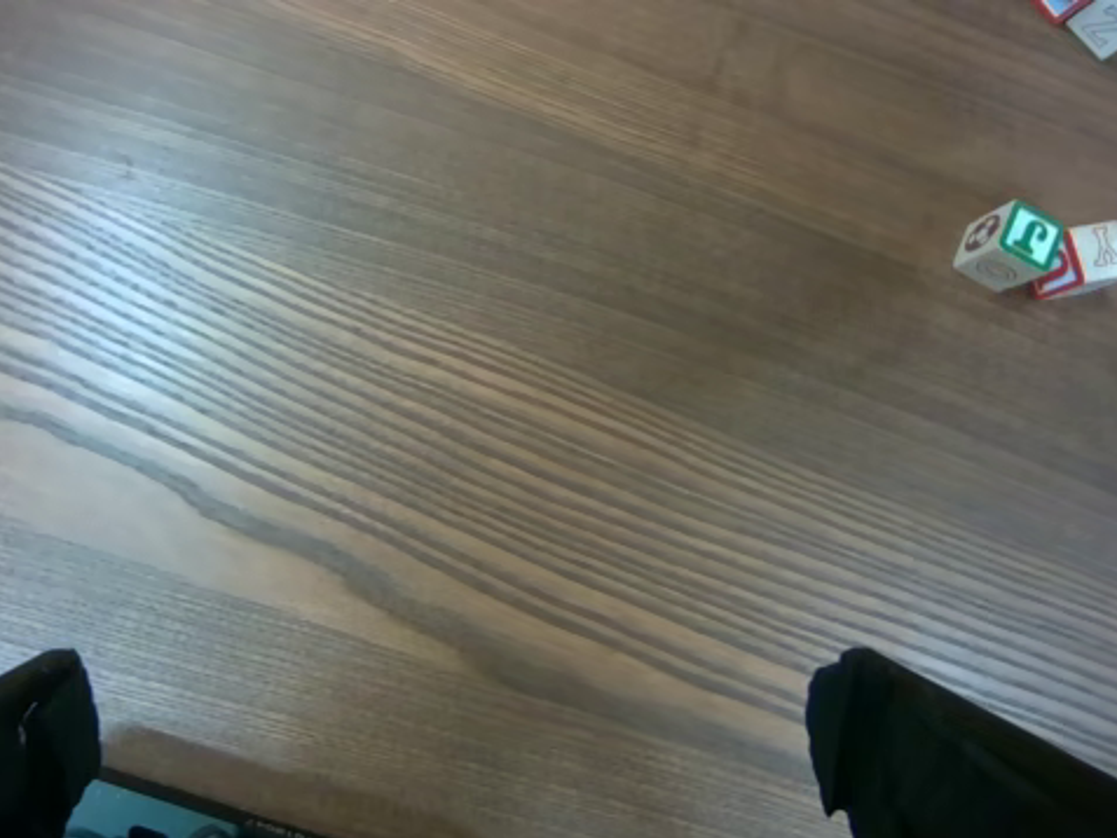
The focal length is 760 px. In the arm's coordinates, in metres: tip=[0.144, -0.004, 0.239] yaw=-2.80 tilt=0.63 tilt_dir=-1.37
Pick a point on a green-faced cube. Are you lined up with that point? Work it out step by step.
Green-faced cube: at (1012, 237)
Going straight down, the gripper lands at: (403, 590)
Gap right in the image ≈ 0.295 m
Gap up in the image ≈ 0.173 m
Image right, in the arm's axes = (cos(yaw), sin(yaw)) = (cos(-2.80), sin(-2.80)) = (-0.942, -0.335)
Image up, in the arm's axes = (-sin(yaw), cos(yaw)) = (0.335, -0.942)
Move = gap right × image right + gap up × image up = 0.295 × (-0.942, -0.335) + 0.173 × (0.335, -0.942) = (-0.220, -0.262) m
Goal = tip + move = (0.144, -0.004) + (-0.220, -0.262) = (-0.076, -0.266) m
Length of the move = √((-0.220)² + (-0.262)²) = 0.342 m
Lined up (within 0.02 m)? 0.342 ≥ 0.02, so no
